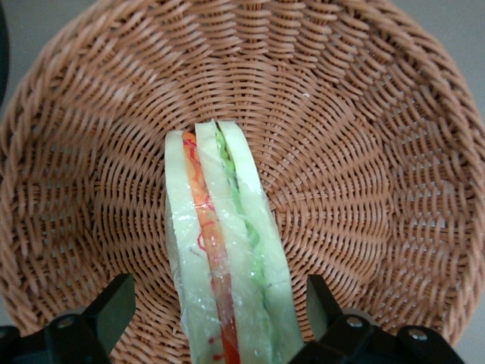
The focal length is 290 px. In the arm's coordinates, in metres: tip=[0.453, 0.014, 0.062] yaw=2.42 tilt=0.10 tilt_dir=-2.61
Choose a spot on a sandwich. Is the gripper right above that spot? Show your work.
Sandwich: pixel (223, 258)
Where the gripper would land: (222, 280)
Gap right in the picture ≈ 0.001 m
Gap up in the picture ≈ 0.023 m
Picture right, in the arm's axes = (cos(yaw), sin(yaw)) = (cos(2.42), sin(2.42)) = (-0.751, 0.661)
Picture up, in the arm's axes = (-sin(yaw), cos(yaw)) = (-0.661, -0.751)
Move = gap right × picture right + gap up × picture up = 0.001 × (-0.751, 0.661) + 0.023 × (-0.661, -0.751) = (-0.016, -0.017) m
Goal = tip + move = (0.453, 0.014) + (-0.016, -0.017) = (0.437, -0.003) m
Length of the move = √((-0.016)² + (-0.017)²) = 0.023 m
Lined up (within 0.02 m)? 0.023 ≥ 0.02, so no
